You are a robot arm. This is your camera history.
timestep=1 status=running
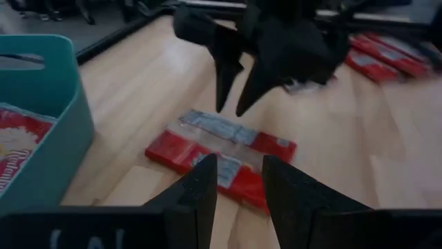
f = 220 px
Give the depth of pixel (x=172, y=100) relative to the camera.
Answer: Approximately 14.0 inches.
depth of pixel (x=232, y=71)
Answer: Approximately 9.5 inches.
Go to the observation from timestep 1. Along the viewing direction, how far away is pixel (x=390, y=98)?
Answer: Approximately 14.0 inches.
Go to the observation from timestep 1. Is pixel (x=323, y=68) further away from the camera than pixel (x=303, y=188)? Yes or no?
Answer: Yes.
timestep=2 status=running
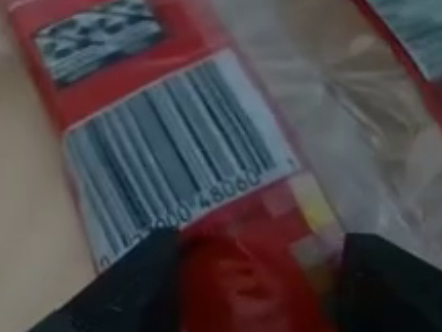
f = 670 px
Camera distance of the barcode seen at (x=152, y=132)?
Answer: Approximately 4.5 inches.
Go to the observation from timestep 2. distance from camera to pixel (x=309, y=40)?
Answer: Approximately 4.7 inches.
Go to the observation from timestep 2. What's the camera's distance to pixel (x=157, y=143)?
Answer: Approximately 4.4 inches.
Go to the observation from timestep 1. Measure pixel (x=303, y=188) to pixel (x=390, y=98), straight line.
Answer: Approximately 15.1 inches.
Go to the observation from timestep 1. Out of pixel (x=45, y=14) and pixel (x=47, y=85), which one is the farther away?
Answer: Pixel (x=45, y=14).
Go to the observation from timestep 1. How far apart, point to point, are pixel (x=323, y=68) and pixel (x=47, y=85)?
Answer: Approximately 12.8 inches.
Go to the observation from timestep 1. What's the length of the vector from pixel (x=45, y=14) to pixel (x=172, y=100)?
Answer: Approximately 154.0 inches.
